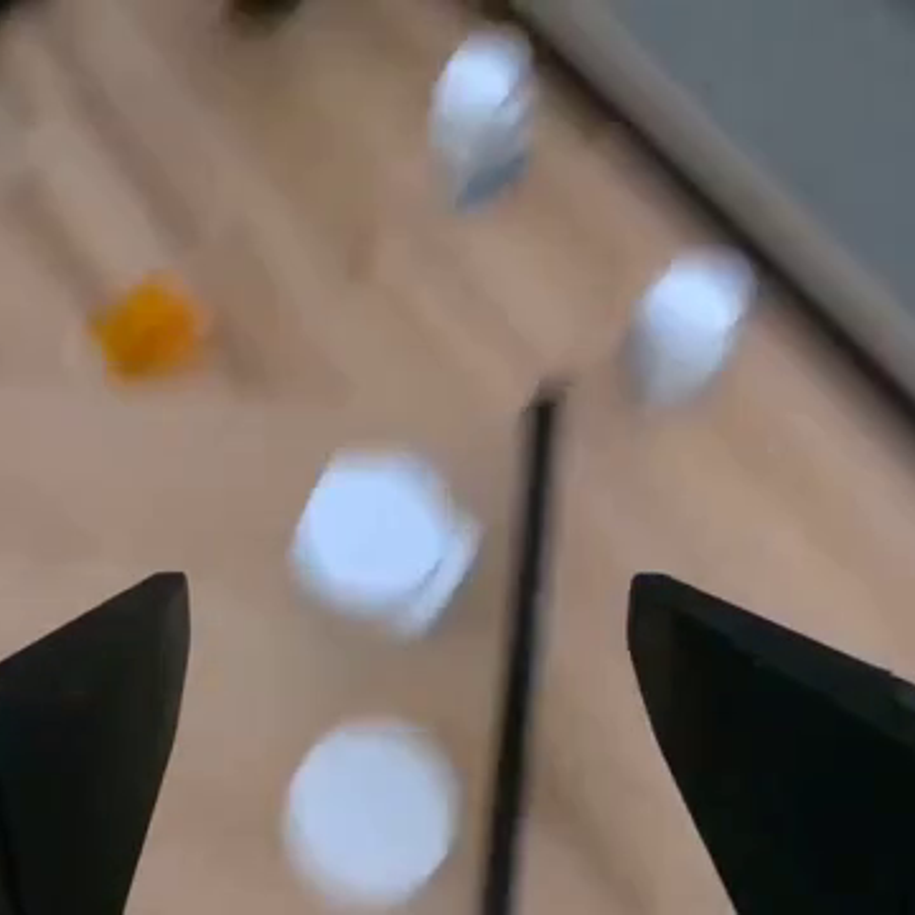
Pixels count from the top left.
The forward offset of the white cap @ 372,817 from the gripper's fingertips along the approach axis is 3.1 inches.
The in-plane displacement between the gripper axis and the white bottle @ 484,87 amounts to 2.5 inches right and 3.4 inches up.
For the TCP to aim directly at the white cap @ 372,817, the required in-plane correction is 0.1 inches left and 4.4 inches down.
Relative to the camera, the white bottle @ 484,87 sits at a depth of 16.5 inches.
